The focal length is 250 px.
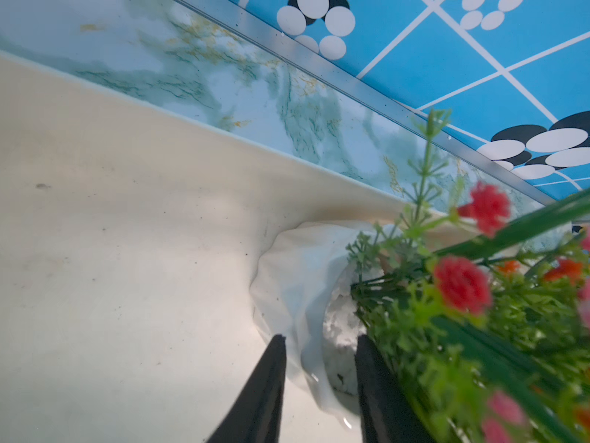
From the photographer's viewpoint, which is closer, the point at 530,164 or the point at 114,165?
the point at 114,165

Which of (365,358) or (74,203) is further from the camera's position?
(74,203)

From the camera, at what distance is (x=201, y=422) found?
15.1 cm

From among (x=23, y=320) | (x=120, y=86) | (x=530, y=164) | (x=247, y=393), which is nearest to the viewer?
(x=247, y=393)

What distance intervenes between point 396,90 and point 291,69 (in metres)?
0.127

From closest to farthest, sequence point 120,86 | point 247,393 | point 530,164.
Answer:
point 247,393, point 120,86, point 530,164

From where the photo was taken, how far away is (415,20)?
18.1cm

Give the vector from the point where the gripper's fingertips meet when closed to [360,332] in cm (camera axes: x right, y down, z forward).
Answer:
(1.7, -0.6, -0.2)

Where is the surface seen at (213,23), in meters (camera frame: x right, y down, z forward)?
(-0.055, -0.126, 0.168)

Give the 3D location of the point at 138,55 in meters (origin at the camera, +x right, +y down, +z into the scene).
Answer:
(-0.091, -0.091, 0.149)

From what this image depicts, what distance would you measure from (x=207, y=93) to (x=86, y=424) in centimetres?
17.7

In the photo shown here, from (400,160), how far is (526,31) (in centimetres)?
12.8

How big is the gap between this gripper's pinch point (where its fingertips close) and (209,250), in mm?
88

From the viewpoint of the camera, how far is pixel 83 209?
0.133 metres

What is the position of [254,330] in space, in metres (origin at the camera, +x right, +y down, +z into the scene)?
(-0.025, 0.065, 0.165)

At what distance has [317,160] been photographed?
197mm

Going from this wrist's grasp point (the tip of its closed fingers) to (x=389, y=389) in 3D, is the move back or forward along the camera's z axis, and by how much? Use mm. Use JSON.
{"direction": "back", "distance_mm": 30}

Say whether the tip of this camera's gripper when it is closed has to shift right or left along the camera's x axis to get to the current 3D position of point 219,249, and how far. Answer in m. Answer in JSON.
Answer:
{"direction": "left", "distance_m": 0.054}

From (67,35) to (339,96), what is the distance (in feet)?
0.575

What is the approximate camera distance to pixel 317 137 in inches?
7.82

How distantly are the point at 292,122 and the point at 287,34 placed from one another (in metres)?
0.084

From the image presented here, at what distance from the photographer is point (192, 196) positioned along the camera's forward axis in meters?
0.148

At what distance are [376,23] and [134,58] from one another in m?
0.176

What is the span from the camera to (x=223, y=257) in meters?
0.159

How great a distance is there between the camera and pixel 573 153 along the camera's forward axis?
29.1cm

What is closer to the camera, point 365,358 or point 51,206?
point 365,358

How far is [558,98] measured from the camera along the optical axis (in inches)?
8.65
